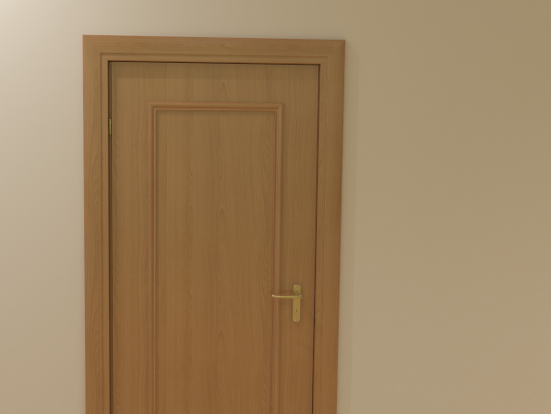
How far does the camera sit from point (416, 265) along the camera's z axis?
3433mm

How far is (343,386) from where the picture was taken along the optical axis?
343 cm

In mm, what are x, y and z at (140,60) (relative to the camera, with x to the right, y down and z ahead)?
(-523, -567, 3149)

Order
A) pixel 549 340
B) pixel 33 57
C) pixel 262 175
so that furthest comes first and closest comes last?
pixel 549 340
pixel 262 175
pixel 33 57

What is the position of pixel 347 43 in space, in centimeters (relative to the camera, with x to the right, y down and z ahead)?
(29, -65, 330)

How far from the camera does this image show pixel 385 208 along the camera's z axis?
3.39 metres

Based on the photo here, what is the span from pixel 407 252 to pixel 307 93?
2.54 ft

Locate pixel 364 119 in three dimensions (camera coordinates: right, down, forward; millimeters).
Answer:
(355, -352, 3338)

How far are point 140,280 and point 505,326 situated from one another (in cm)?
154

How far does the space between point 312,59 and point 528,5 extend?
36.2 inches

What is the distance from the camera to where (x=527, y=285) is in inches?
139

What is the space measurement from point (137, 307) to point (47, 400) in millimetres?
520

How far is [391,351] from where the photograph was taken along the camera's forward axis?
345 centimetres

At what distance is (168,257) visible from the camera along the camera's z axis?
10.7 feet

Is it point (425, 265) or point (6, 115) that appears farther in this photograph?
point (425, 265)

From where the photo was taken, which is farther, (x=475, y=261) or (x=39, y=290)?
(x=475, y=261)

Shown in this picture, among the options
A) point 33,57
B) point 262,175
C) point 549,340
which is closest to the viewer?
point 33,57

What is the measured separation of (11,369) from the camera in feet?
10.4

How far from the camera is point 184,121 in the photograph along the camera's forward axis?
322 cm

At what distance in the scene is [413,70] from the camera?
3353mm

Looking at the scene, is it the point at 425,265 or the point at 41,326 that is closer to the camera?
the point at 41,326

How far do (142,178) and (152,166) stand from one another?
0.06 m

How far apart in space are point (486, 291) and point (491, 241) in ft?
0.69
